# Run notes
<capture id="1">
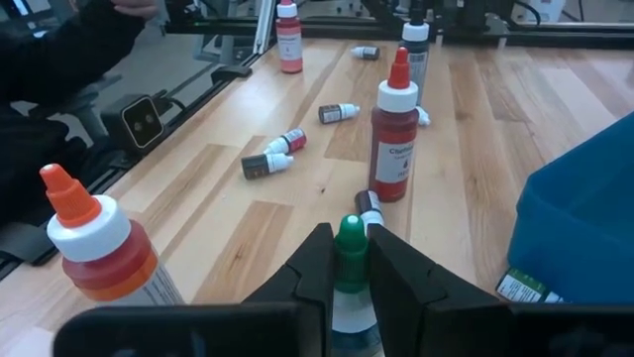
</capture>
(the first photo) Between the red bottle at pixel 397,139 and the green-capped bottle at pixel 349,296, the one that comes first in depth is the green-capped bottle.
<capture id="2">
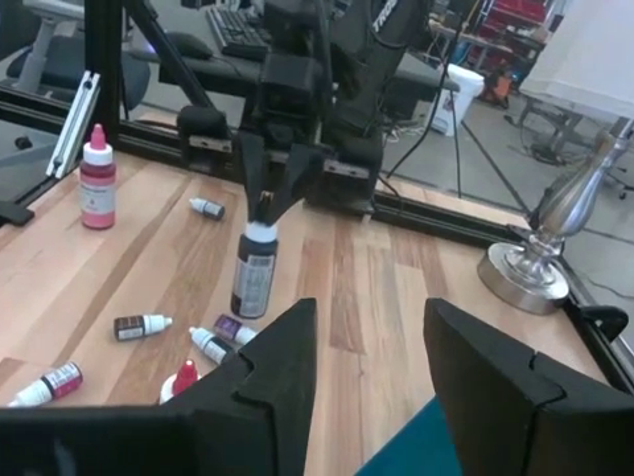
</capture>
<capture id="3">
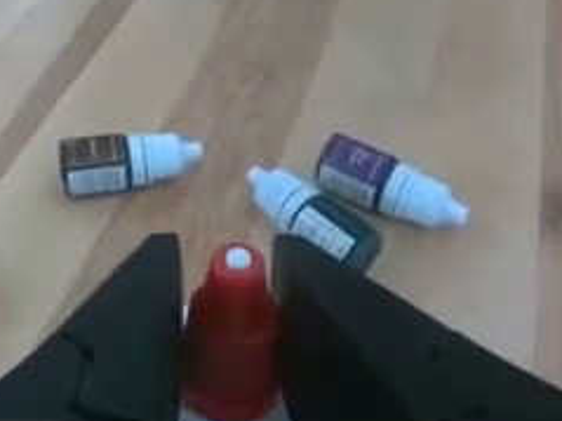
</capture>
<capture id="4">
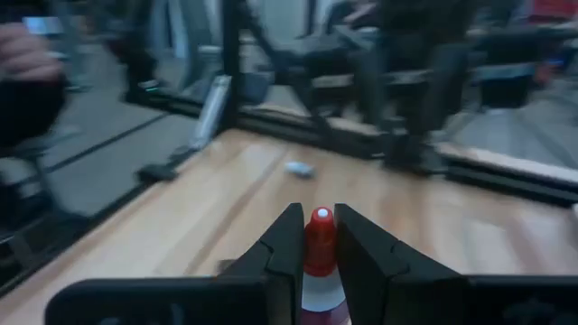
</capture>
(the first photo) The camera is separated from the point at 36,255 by 23.1 cm.
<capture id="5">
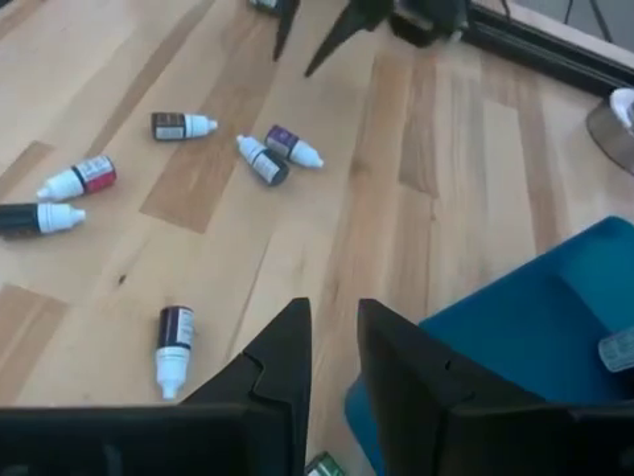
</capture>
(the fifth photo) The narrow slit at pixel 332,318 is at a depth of 28.2 cm.
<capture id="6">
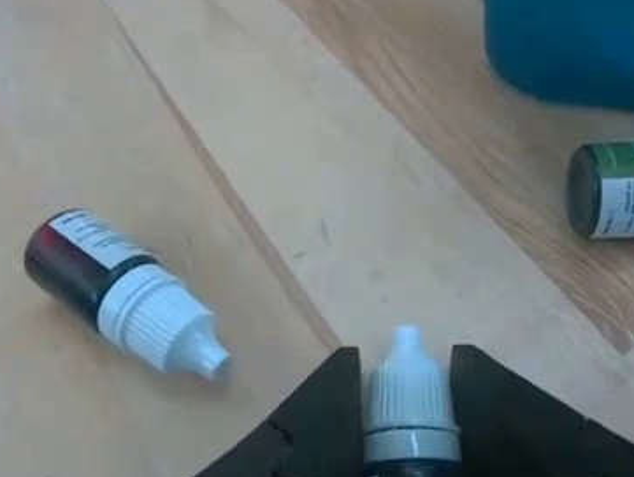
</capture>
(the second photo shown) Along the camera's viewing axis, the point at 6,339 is 35.6 cm out.
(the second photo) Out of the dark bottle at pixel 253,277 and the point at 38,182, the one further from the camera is the point at 38,182.
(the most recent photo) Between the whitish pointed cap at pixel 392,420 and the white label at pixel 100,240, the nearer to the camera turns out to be the whitish pointed cap.
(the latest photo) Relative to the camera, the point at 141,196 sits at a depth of 14.3 cm.
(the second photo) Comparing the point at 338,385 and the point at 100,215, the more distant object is the point at 100,215.
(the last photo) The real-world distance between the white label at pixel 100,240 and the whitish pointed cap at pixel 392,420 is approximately 6.8 cm.
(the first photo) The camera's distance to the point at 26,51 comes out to 61.6 cm.
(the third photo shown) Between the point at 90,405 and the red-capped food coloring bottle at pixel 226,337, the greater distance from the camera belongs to the red-capped food coloring bottle at pixel 226,337.
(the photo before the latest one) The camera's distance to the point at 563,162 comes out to 46.9 cm.
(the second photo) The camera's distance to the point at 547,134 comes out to 487.1 cm.
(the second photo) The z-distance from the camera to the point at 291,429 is 7.3 cm.
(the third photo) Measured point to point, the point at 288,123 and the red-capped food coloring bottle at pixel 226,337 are 20.4 cm apart.
